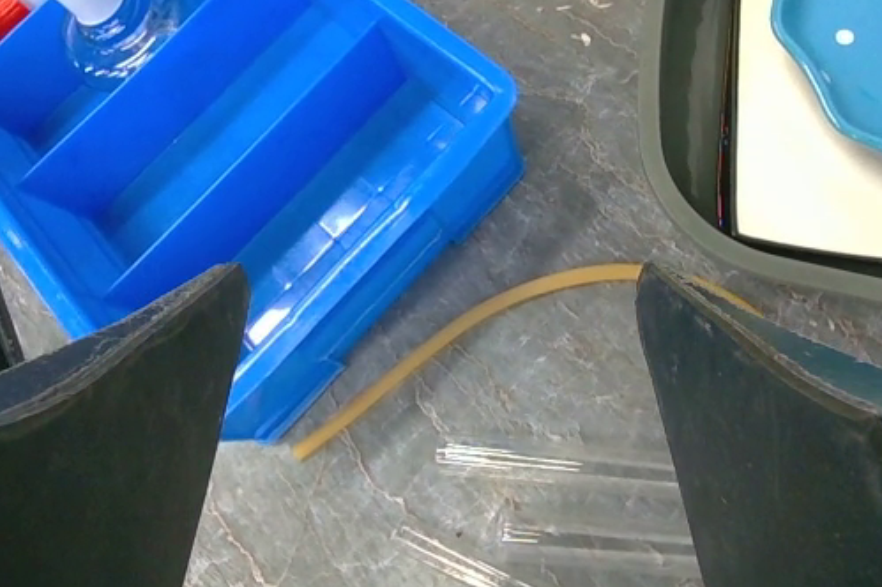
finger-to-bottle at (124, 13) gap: 28.3 centimetres
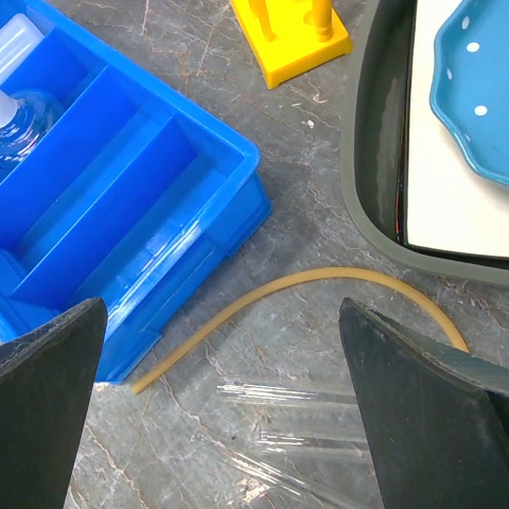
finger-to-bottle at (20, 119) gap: 28.4 centimetres
